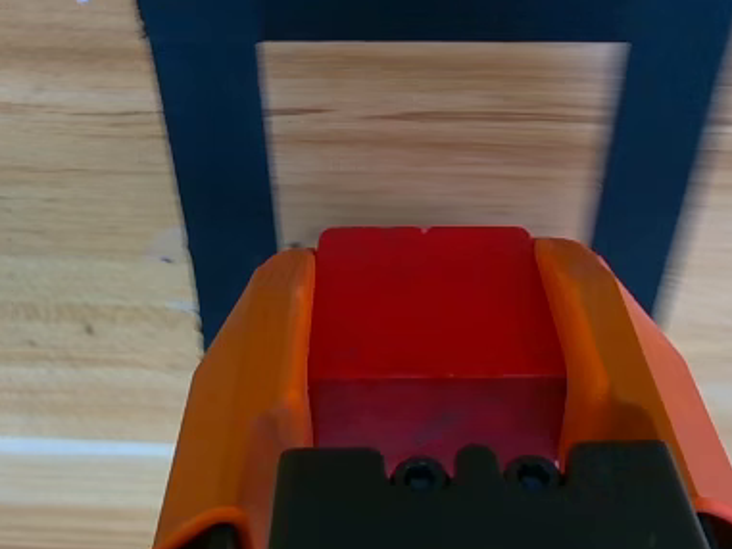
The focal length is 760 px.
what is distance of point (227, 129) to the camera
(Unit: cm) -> 14.2 centimeters
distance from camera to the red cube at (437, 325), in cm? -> 12.0 centimeters
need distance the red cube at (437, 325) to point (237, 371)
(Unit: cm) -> 3.3 centimeters
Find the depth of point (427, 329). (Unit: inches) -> 4.7 inches
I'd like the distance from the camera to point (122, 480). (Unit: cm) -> 21.1 centimeters
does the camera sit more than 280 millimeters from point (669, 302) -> no
